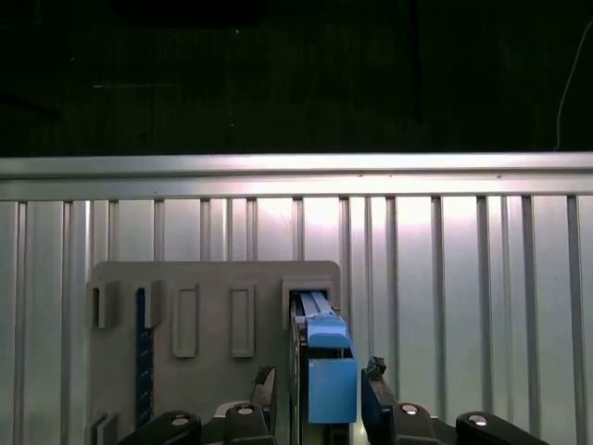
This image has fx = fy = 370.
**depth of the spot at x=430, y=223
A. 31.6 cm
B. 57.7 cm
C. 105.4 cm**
A

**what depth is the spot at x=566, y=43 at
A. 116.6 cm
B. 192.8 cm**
A

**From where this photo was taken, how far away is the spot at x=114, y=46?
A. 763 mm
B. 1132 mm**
B

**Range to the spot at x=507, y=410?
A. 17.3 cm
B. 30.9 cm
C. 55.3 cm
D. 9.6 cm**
B

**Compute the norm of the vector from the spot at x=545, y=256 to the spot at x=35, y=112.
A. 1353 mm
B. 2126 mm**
A

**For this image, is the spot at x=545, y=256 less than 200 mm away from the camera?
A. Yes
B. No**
B

